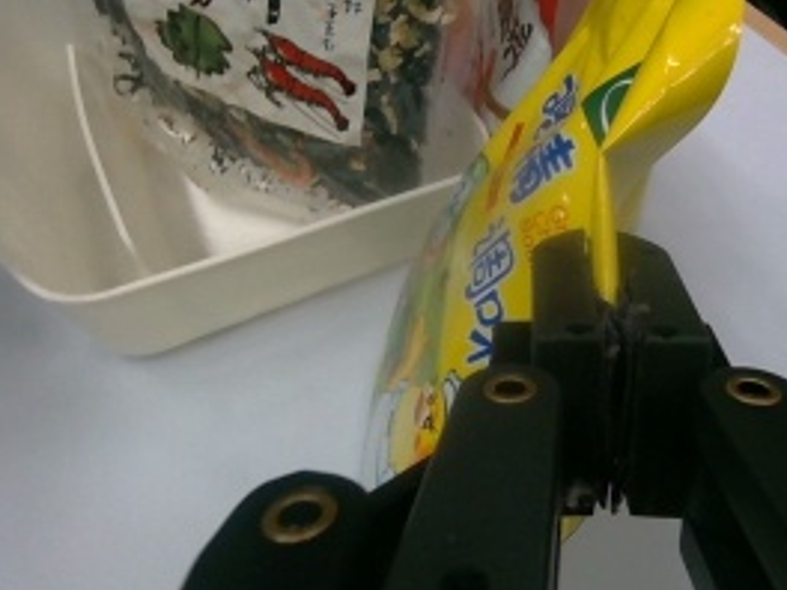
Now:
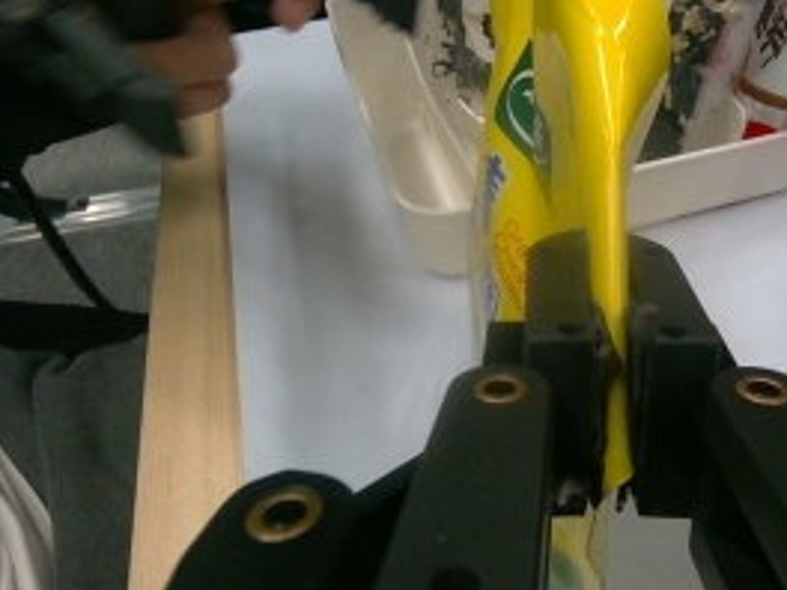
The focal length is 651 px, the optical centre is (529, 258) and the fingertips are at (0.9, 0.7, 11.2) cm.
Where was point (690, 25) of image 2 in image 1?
[399, 38]
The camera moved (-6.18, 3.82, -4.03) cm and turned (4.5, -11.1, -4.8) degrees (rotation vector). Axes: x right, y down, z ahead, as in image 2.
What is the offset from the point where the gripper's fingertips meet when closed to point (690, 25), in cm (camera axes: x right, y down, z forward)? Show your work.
Match in image 1: (399, 38)
Lens distortion: small
With the camera's turn undone = (399, 38) rotated by (-4.5, 11.1, 4.8) degrees = (544, 92)
Disparity in x = 544 - 690 = -146 px
Pixels from centre = 544 - 529 = 15 px
Depth = (focal length * move right - pixels from centre * move ahead) / disparity = (651 * (-6.18) - 15 * (-4.03)) / (-146) = (-4023.18 - (-60.45)) / (-146) = -3962.73 / (-146) = 27.1 cm
Right of the camera = (x - centre x) * depth / focal length = (690 - 529) * 27.1 / 651 = 6.7 cm
Down from the camera = (y - centre y) * depth / focal length = (25 - 258) * 27.1 / 651 = -9.7 cm
Offset = (right, down, depth) - fingertips = (6.7, -9.7, 27.1) - (0.9, 0.7, 11.2) = (5.8, -10.4, 15.9) cm
Is that point where the fingertips would close? no
